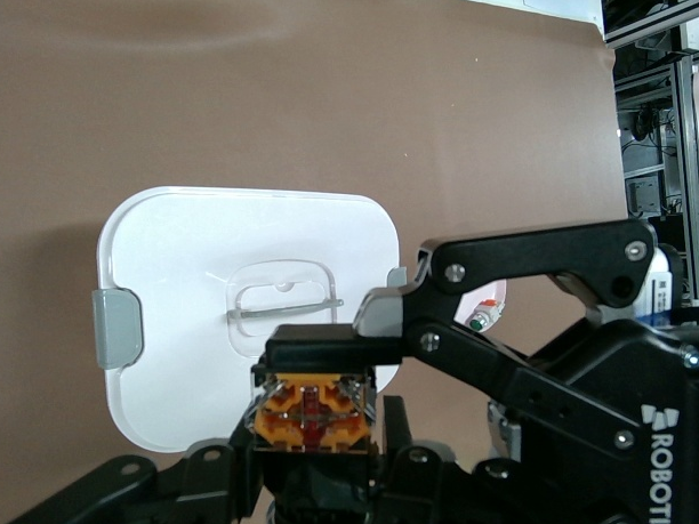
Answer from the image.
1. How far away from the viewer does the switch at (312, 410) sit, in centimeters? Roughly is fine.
12 cm
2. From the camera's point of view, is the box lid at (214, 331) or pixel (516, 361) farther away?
The box lid at (214, 331)
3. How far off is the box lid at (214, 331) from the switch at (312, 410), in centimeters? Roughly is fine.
32 cm
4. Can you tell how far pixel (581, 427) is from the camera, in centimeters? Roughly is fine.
10 cm
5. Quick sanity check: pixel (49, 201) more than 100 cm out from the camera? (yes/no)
No
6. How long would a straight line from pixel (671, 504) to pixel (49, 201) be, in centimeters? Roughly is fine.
55 cm
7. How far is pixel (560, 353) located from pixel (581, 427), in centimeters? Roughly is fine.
2 cm
